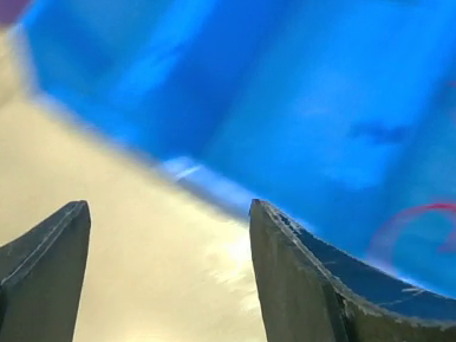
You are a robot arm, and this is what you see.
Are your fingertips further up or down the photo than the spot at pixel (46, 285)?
up

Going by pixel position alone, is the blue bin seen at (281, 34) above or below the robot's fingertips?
above

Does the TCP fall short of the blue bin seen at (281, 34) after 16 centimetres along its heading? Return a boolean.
true

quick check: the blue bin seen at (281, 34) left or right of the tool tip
right

